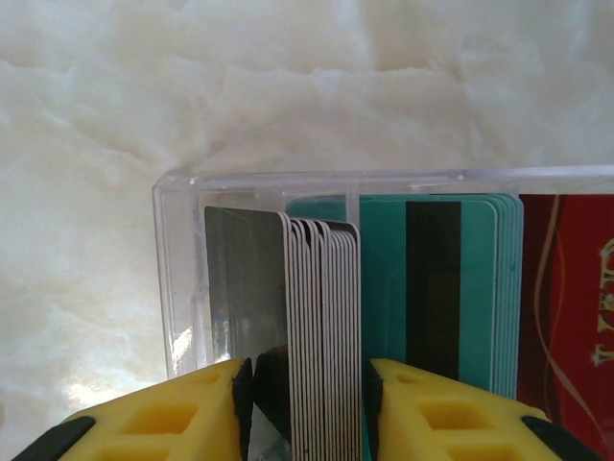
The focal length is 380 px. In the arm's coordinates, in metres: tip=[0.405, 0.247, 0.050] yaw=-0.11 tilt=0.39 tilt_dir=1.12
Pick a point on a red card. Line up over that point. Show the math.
Red card: pixel (566, 288)
Spot straight below the gripper: (309, 377)
Error right in the image ≈ 0.062 m
Error up in the image ≈ 0.022 m
Image right, in the arm's axes = (cos(yaw), sin(yaw)) = (cos(-0.11), sin(-0.11)) = (0.994, -0.110)
Image up, in the arm's axes = (-sin(yaw), cos(yaw)) = (0.110, 0.994)
Move = error right * image right + error up * image up = 0.062 * (0.994, -0.110) + 0.022 * (0.110, 0.994) = (0.064, 0.015) m
New position = tip + move = (0.405, 0.247) + (0.064, 0.015) = (0.469, 0.262) m
Distance to move = sqrt(0.064^2 + 0.015^2) = 0.066 m
Lined up before moving (within 0.02 m)? 0.066 >= 0.02, so no
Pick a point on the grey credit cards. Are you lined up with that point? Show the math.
Grey credit cards: pixel (321, 317)
Spot straight below the gripper: (309, 377)
Error right in the image ≈ 0.000 m
Error up in the image ≈ 0.020 m
Image right, in the arm's axes = (cos(yaw), sin(yaw)) = (cos(-0.11), sin(-0.11)) = (0.994, -0.110)
Image up, in the arm's axes = (-sin(yaw), cos(yaw)) = (0.110, 0.994)
Move = error right * image right + error up * image up = 0.000 * (0.994, -0.110) + 0.020 * (0.110, 0.994) = (0.002, 0.020) m
New position = tip + move = (0.405, 0.247) + (0.002, 0.020) = (0.407, 0.267) m
Distance to move = sqrt(0.002^2 + 0.020^2) = 0.02010 m
Lined up (within 0.02 m)? 0.02010 >= 0.02, so no
